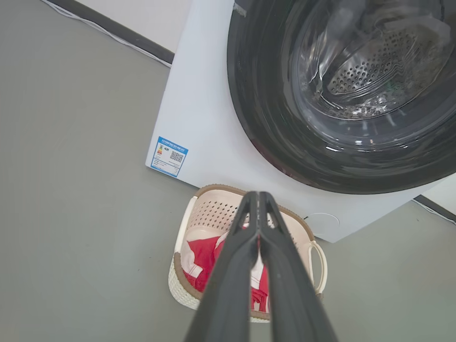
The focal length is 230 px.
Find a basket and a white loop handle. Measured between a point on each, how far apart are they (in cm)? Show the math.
Basket: at (214, 202), depth ≈ 51.0 cm
White loop handle: at (193, 200), depth ≈ 43.7 cm
Difference across the image ≈ 3.0 cm
Depth difference = 51.0 − 43.7 = 7.3 cm
Straight-line distance = √(difference across the image² + depth difference²) = √(3.0² + 7.3²) = 7.9 cm
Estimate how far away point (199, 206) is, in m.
0.497
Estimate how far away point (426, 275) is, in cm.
91.0
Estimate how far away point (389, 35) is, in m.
0.365
